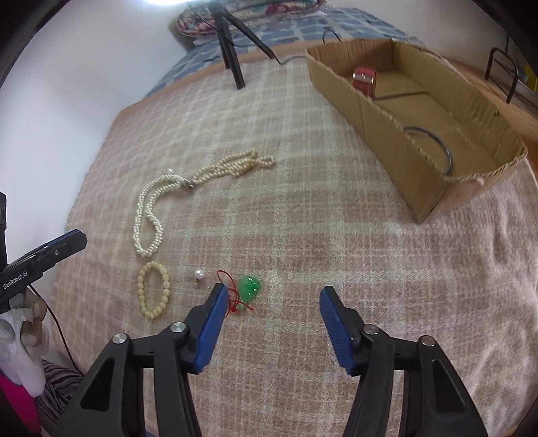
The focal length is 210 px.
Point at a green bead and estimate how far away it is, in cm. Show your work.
Position in the image: (249, 285)
Edge pixels: (241, 301), (253, 276)
Size in pixels = √((253 − 241)² + (301 − 276)²) = 28 px
True size ≈ 2.3 cm
Distance = focal length × true size ÷ size in pixels = 210 × 2.3 ÷ 28 = 17.2 cm
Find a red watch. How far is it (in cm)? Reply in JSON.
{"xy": [365, 78], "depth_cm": 14.5}
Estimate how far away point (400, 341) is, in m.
0.068
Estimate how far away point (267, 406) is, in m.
0.125
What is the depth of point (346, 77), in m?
0.229
